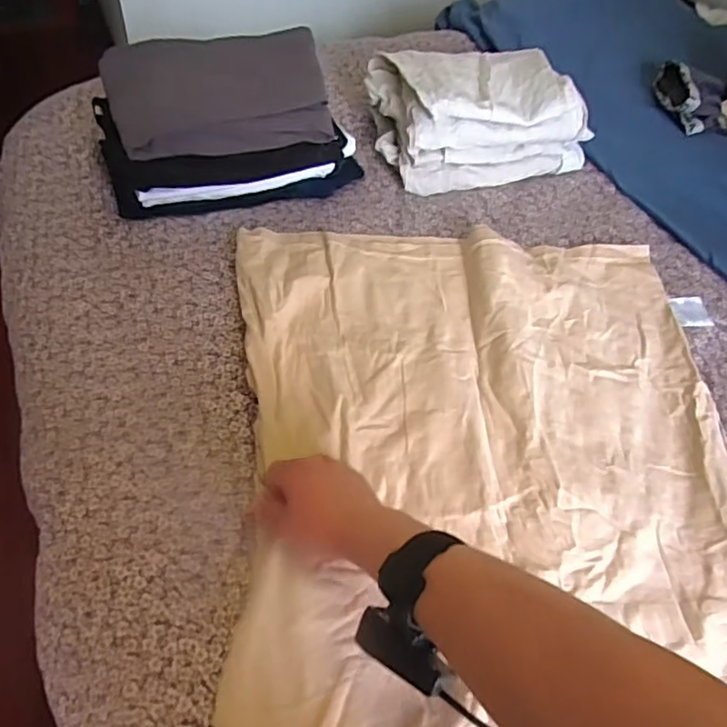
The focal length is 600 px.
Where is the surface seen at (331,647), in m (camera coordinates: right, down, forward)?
(-0.025, 0.221, 0.468)

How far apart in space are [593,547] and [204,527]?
34.1cm

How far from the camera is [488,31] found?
1050 millimetres

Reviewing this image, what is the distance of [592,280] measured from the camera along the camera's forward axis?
2.448ft

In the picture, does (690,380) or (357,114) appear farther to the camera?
(357,114)

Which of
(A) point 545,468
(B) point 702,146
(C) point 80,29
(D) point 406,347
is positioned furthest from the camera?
(C) point 80,29

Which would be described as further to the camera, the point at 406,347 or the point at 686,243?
the point at 686,243

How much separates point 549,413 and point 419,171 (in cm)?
38.7

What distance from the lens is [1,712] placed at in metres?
0.920

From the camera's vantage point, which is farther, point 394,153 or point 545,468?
point 394,153

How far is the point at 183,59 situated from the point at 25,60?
1270 mm

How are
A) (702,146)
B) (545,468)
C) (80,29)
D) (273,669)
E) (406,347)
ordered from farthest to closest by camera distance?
(80,29), (702,146), (406,347), (545,468), (273,669)

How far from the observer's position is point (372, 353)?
24.90 inches

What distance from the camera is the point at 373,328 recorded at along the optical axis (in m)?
0.659

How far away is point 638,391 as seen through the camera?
25.51 inches

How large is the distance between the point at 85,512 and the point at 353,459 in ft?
0.791

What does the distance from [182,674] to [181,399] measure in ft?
0.799

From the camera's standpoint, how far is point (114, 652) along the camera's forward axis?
0.468m

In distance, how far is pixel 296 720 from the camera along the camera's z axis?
0.441 meters

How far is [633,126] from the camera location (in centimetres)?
90.1

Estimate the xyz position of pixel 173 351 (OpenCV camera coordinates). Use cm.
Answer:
(-19.6, -1.3, 61.8)

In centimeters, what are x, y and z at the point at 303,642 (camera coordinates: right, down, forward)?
(-4.7, 21.7, 46.5)

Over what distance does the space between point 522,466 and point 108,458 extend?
0.386 m
